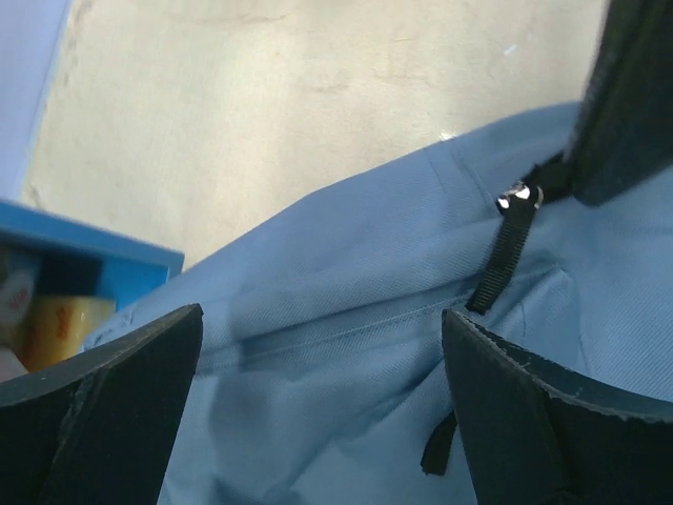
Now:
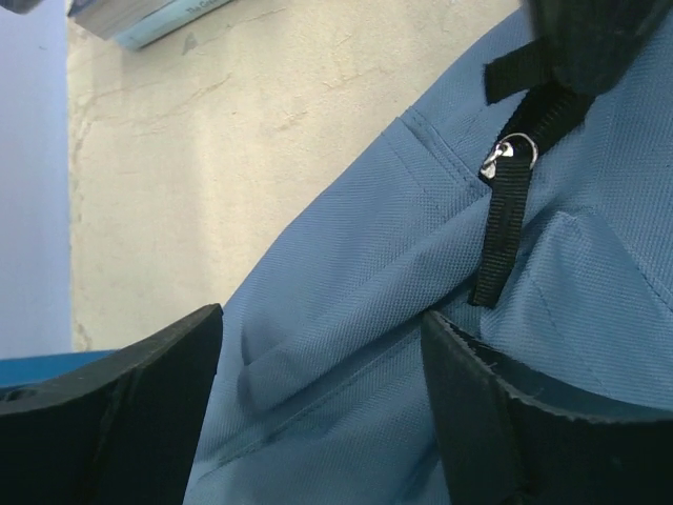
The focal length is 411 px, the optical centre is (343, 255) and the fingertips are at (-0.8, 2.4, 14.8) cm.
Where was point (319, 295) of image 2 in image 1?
[327, 254]
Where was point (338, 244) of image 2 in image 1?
[354, 221]
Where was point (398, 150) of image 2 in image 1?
[435, 166]
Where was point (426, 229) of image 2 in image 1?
[440, 228]
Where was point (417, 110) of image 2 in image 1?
[462, 145]
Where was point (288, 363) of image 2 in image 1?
[283, 302]
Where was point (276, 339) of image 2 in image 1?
[276, 276]
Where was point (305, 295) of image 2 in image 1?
[313, 251]
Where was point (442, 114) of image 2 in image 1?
[480, 153]
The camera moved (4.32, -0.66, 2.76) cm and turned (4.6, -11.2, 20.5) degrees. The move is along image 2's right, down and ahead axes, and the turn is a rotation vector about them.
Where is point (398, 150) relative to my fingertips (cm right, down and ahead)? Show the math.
In image 1: (435, 166)
Lens distortion: small
With the camera's turn undone = (435, 166) rotated by (-4.6, 11.2, -20.5) degrees = (486, 153)
Disparity in x = 486 − 398 = 88 px
Pixels from centre = 486 − 343 = 143 px
Depth = (focal length × move right − pixels from centre × move ahead) / disparity = (411 × 4.32 − 143 × 2.76) / 88 = (1775.52 − 394.68) / 88 = 1380.84 / 88 = 15.7 cm
Right of the camera = (x − centre x) × depth / focal length = (398 − 343) × 15.7 / 411 = 2.1 cm
Down from the camera = (y − centre y) × depth / focal length = (150 − 255) × 15.7 / 411 = -4.0 cm
From the fingertips = (right, down, depth) − fingertips = (2.1, -4.0, 15.7) − (-0.8, 2.4, 14.8) = (2.9, -6.4, 0.9) cm
Between the fingers? no
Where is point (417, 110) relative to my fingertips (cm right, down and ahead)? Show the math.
In image 1: (462, 145)
Lens distortion: small
With the camera's turn undone = (462, 145) rotated by (-4.6, 11.2, -20.5) degrees = (506, 122)
Disparity in x = 506 − 417 = 89 px
Pixels from centre = 506 − 343 = 163 px
Depth = (focal length × move right − pixels from centre × move ahead) / disparity = (411 × 4.32 − 163 × 2.76) / 89 = (1775.52 − 449.88) / 89 = 1325.64 / 89 = 14.9 cm
Right of the camera = (x − centre x) × depth / focal length = (417 − 343) × 14.9 / 411 = 2.7 cm
Down from the camera = (y − centre y) × depth / focal length = (110 − 255) × 14.9 / 411 = -5.3 cm
From the fingertips = (right, down, depth) − fingertips = (2.7, -5.3, 14.9) − (-0.8, 2.4, 14.8) = (3.5, -7.7, 0.1) cm
Between the fingers? no
